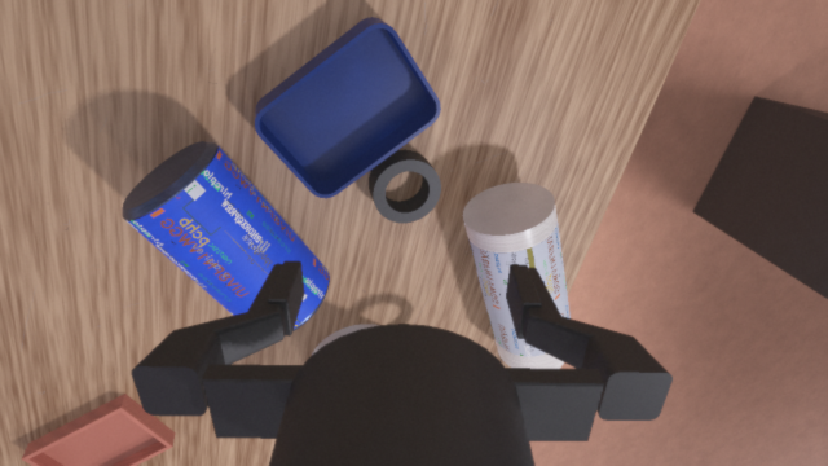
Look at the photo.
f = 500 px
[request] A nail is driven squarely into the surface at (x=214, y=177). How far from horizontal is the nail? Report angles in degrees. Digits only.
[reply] 36
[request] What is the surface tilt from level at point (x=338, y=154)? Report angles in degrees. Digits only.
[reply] 0
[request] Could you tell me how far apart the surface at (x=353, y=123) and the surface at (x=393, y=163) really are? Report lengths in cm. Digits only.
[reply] 4
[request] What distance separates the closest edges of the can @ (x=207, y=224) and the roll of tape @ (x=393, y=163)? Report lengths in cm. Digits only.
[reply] 5
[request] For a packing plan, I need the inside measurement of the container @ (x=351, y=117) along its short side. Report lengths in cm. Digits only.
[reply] 7
